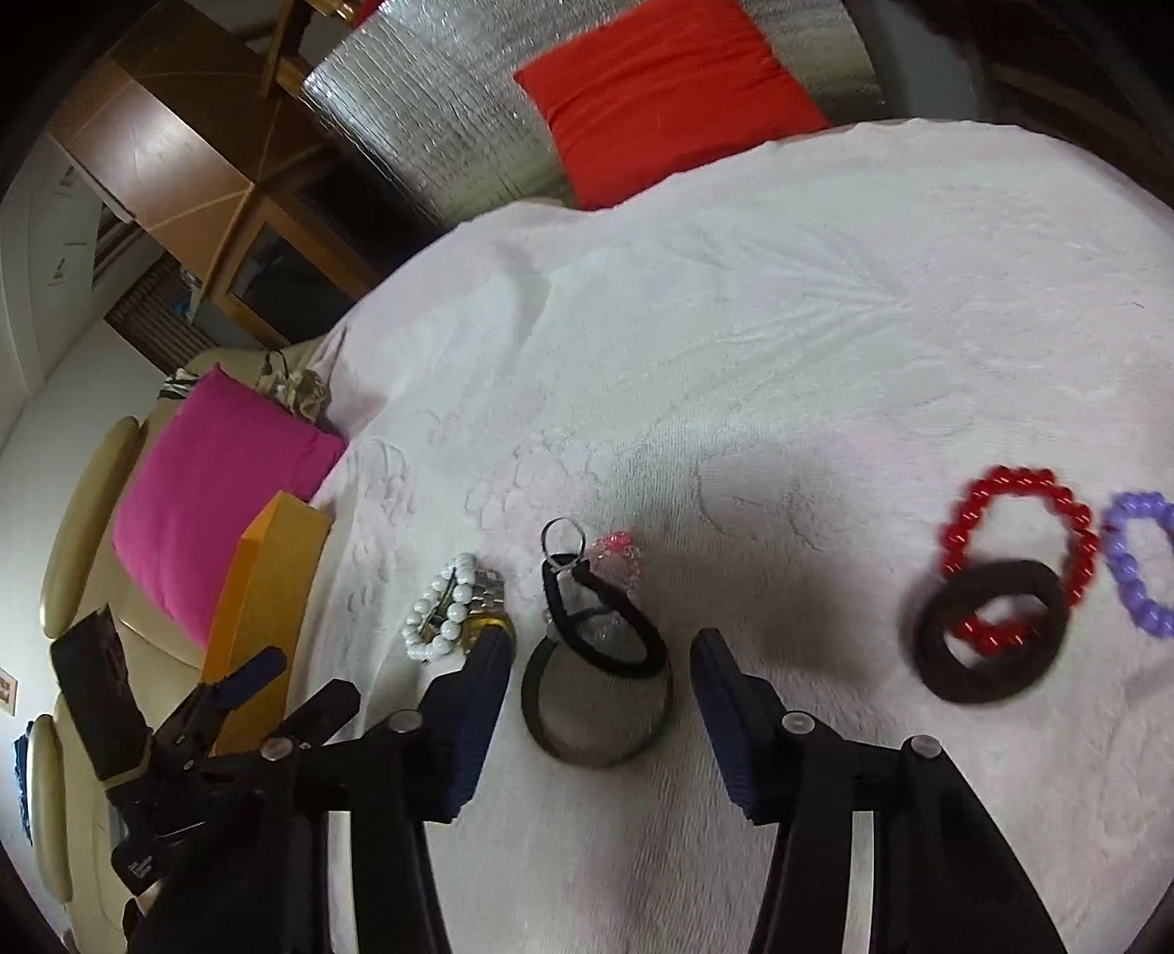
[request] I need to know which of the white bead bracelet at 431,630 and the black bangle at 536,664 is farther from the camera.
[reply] the white bead bracelet
